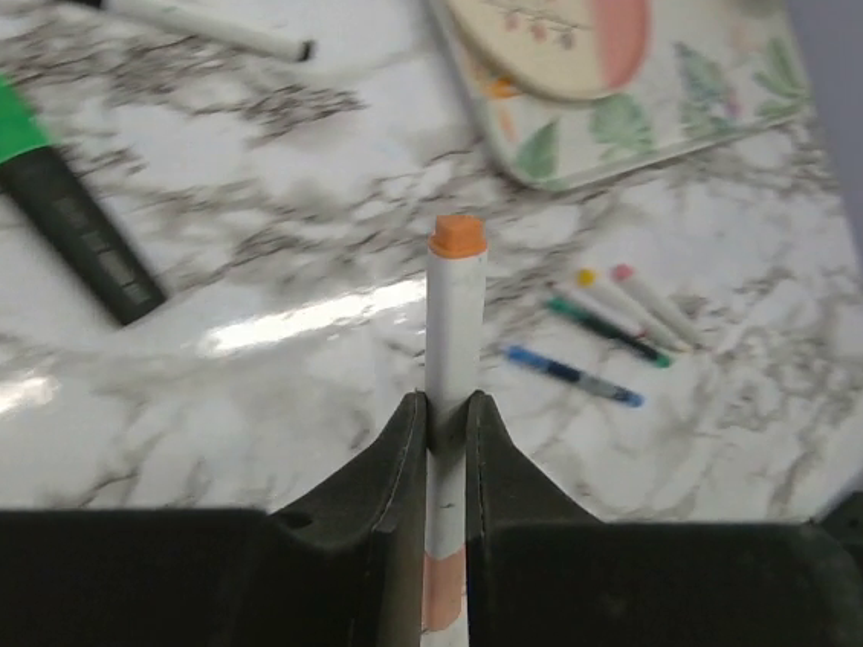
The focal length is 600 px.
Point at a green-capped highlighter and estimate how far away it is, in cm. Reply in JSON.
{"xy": [61, 205], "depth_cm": 23.1}
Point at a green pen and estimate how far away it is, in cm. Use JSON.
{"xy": [604, 331], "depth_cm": 39.9}
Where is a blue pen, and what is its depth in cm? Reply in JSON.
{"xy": [575, 373], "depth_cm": 37.7}
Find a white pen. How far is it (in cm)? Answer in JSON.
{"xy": [451, 334], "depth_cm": 13.4}
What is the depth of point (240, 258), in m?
0.281
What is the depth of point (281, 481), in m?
0.274
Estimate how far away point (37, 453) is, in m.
0.225
